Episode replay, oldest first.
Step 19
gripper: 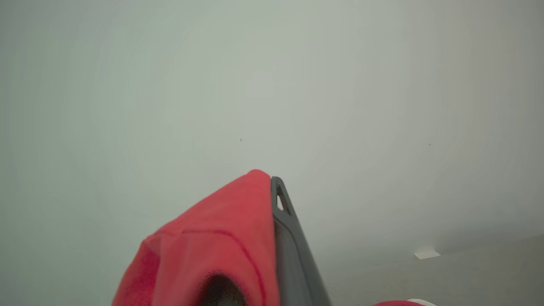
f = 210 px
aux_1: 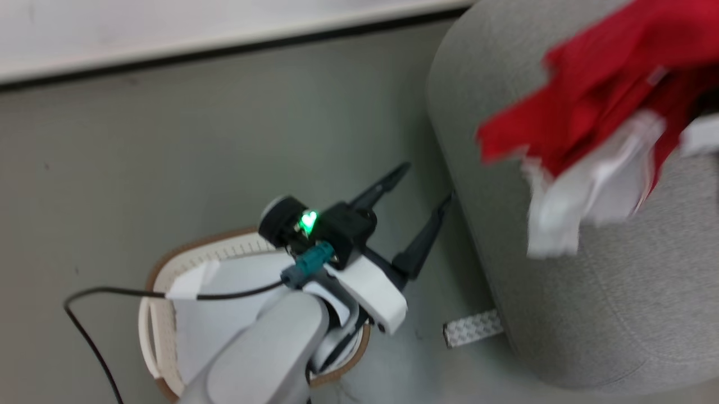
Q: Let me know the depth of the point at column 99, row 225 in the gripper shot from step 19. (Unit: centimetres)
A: Roughly 55.7 centimeters.
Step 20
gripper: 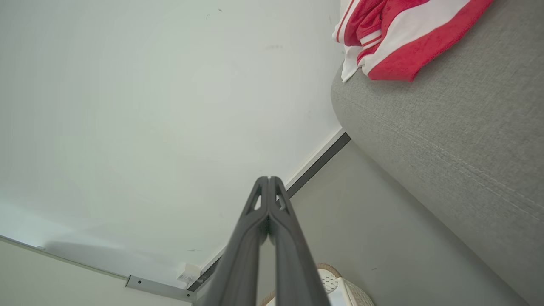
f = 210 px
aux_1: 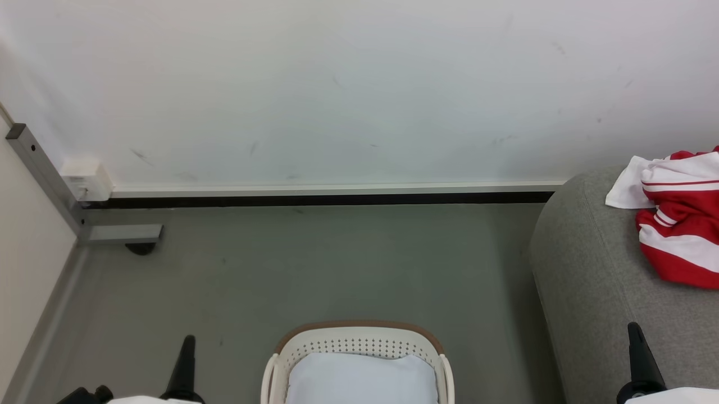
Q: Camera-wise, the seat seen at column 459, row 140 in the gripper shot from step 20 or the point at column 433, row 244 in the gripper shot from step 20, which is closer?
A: It's the seat seen at column 459, row 140 in the gripper shot from step 20.
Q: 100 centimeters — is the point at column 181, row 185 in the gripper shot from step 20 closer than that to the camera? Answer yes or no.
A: yes
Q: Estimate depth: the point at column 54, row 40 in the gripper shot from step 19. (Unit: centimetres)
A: 44.1 centimeters.
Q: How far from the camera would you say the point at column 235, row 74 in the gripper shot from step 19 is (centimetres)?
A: Its depth is about 48.9 centimeters.
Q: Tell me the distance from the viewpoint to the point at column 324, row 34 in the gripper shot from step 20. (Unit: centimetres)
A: I'd say 59.5 centimeters.
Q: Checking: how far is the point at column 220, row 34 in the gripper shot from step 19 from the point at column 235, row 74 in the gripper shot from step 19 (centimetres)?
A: Roughly 9.0 centimeters.
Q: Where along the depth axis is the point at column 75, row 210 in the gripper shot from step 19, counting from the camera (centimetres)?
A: Somewhere near 54.2 centimeters.
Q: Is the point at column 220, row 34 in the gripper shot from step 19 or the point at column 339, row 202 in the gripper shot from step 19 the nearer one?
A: The point at column 220, row 34 in the gripper shot from step 19 is closer to the camera.
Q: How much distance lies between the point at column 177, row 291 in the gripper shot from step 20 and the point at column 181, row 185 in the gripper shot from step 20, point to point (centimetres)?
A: About 51.8 centimeters, straight-line.
